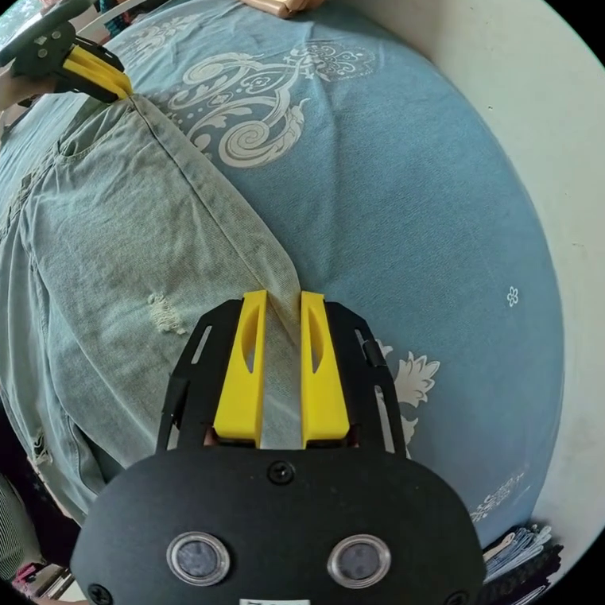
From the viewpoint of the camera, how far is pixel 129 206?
225 millimetres

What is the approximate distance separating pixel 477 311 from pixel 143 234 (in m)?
0.439

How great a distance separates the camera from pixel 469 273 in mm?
251

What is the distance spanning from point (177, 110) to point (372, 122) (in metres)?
0.292

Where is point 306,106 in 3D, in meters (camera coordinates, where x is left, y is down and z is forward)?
(-0.012, -0.269, 0.241)

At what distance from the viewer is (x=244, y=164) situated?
24.0cm

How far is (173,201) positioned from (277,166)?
0.438 ft

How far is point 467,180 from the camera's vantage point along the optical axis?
0.250 meters

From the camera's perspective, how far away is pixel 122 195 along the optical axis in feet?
0.735

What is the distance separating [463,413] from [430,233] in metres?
0.253

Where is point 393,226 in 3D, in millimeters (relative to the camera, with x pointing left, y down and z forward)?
(-109, -88, 246)

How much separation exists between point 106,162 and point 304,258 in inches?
13.83

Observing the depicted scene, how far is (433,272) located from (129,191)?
40.8 centimetres

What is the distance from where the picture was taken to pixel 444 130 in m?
0.249

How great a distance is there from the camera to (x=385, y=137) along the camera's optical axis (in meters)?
0.245

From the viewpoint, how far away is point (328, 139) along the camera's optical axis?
0.793 feet

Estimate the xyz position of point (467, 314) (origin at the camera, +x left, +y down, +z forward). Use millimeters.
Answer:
(-216, 15, 251)

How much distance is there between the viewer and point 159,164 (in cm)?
23.0
